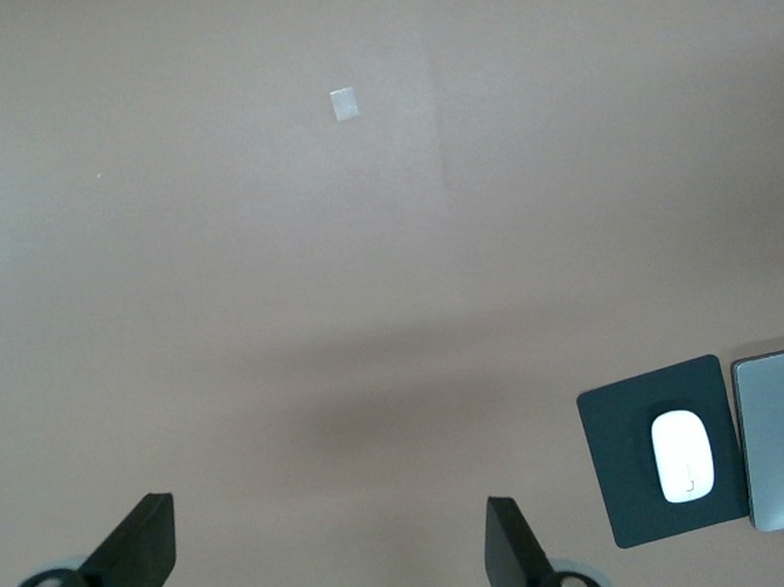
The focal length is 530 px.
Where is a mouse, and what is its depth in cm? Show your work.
Position in the image: (680, 441)
Edge pixels: (656, 460), (710, 450)
Size in the image = √((710 − 656)² + (460 − 450)²) = 55 px
Real size ≈ 5.8 cm
Distance from the camera = focal length × real size / size in the image = 530 × 5.8 / 55 = 55.9 cm
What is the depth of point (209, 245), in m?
0.586
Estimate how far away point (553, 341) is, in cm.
58.8
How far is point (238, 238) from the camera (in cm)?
58.4
